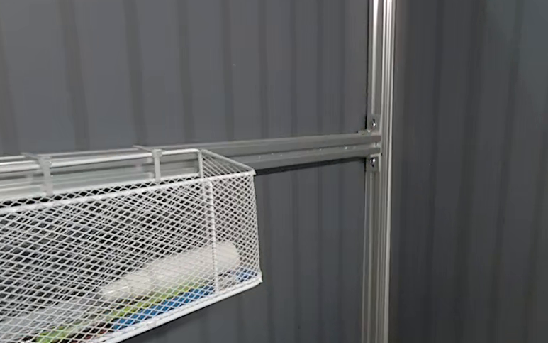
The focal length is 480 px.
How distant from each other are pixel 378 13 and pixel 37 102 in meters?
0.53

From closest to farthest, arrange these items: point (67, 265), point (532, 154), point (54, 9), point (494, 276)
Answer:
1. point (67, 265)
2. point (54, 9)
3. point (532, 154)
4. point (494, 276)

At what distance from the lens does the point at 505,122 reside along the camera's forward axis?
2.232 ft

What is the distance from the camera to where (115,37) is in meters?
0.52

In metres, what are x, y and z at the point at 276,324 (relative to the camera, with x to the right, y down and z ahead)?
(0.007, 0.212, 0.705)

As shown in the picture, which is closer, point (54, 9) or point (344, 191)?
point (54, 9)

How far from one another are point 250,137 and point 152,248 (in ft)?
0.77

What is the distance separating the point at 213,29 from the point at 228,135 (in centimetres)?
11.1

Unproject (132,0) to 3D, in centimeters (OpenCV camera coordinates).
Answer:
(-12.3, -14.6, 52.5)

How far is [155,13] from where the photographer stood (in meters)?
0.54

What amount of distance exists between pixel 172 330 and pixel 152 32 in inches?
11.87

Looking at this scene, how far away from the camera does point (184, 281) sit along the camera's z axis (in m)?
0.46

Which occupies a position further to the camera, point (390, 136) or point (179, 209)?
point (390, 136)

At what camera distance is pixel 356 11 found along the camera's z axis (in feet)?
2.58

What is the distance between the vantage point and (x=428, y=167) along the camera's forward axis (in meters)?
0.78

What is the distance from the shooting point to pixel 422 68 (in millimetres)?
774

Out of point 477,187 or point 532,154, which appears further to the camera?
point 477,187

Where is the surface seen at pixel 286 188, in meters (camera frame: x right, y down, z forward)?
(0.024, 0.025, 0.698)

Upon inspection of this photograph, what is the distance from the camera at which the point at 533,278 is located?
2.177ft

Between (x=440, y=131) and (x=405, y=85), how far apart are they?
0.10m

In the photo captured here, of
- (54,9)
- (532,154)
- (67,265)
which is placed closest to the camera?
(67,265)

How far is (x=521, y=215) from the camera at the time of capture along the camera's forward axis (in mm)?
671

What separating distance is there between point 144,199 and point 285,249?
1.074 ft
